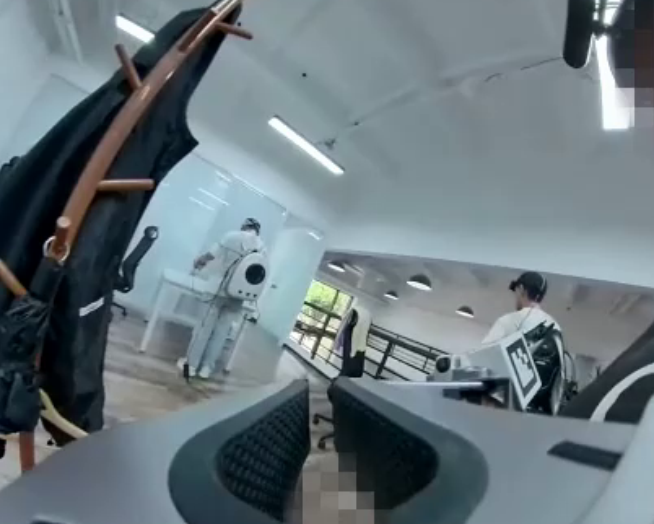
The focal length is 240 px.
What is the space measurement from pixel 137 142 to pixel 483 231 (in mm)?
3436

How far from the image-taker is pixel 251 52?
2.69 metres

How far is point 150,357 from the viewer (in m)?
1.98

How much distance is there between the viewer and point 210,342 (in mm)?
2156

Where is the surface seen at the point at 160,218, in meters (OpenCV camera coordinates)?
(-2.463, -0.641, 3.166)

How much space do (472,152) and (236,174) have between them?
3.60 metres

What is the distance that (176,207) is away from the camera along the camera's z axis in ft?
10.88

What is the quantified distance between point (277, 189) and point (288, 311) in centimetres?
229.3

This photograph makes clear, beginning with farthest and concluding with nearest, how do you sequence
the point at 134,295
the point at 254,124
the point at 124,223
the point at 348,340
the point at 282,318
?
the point at 282,318, the point at 254,124, the point at 134,295, the point at 348,340, the point at 124,223

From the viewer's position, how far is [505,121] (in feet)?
7.48

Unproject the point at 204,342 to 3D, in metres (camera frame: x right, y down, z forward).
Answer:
(-1.156, 0.768, 2.105)

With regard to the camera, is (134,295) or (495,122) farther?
(134,295)

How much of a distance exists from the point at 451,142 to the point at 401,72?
1149mm

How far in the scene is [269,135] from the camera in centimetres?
399.3

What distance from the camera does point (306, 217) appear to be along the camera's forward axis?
4609 millimetres

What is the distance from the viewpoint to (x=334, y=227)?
16.510 feet

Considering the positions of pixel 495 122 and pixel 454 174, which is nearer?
pixel 495 122

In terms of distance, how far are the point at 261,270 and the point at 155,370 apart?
134.7 centimetres

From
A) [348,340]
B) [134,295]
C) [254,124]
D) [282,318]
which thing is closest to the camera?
[348,340]

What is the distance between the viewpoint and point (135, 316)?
2658 mm

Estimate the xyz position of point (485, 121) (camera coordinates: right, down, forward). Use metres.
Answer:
(1.906, -1.672, 2.423)

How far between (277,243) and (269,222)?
42.2cm

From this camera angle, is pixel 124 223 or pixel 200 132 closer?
pixel 124 223
